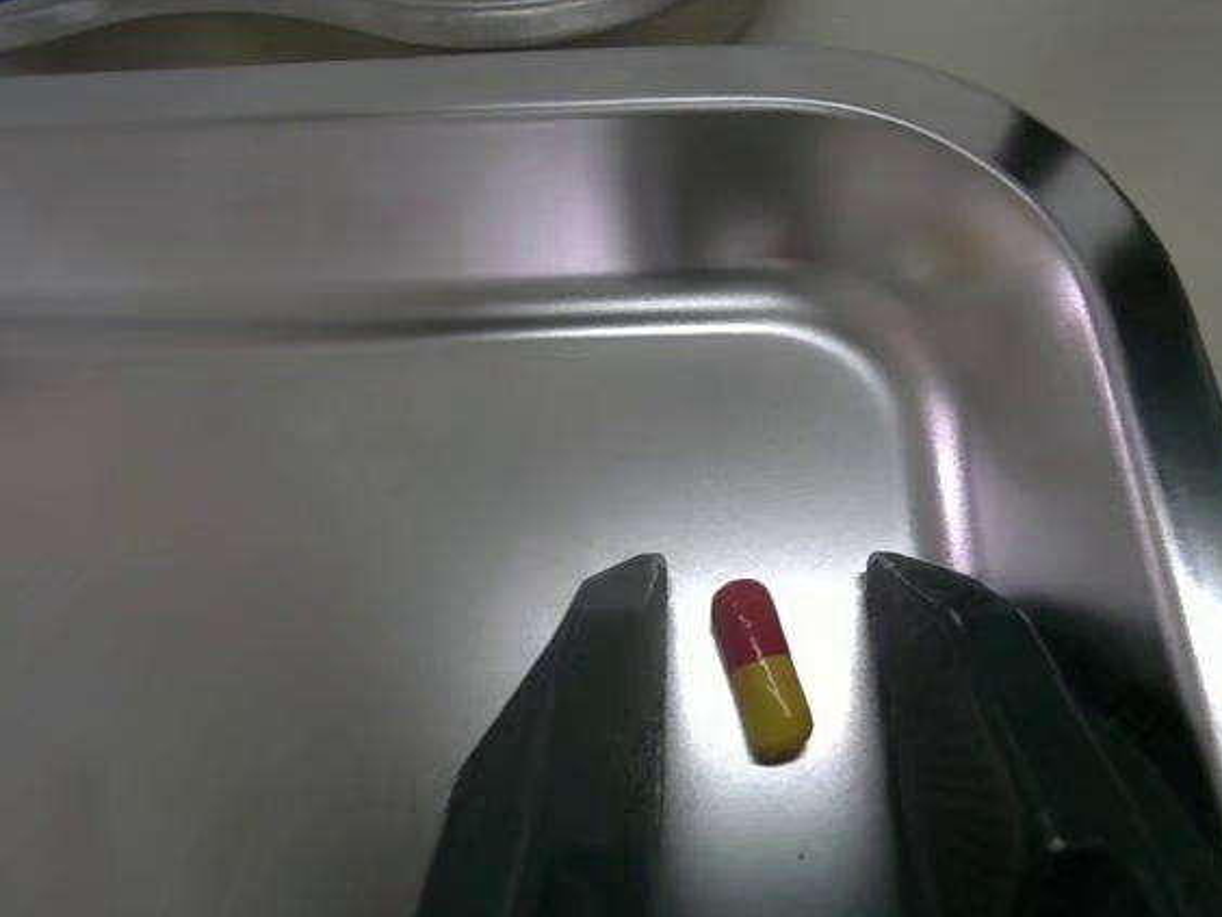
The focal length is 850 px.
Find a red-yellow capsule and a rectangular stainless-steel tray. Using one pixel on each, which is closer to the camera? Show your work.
Red-yellow capsule: pixel (776, 722), depth ≈ 9.5 cm
Rectangular stainless-steel tray: pixel (382, 347), depth ≈ 12.5 cm
Depths: 9.5 < 12.5
Closer: red-yellow capsule
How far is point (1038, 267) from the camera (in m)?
0.101
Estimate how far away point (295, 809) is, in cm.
9.8
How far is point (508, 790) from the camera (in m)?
0.065
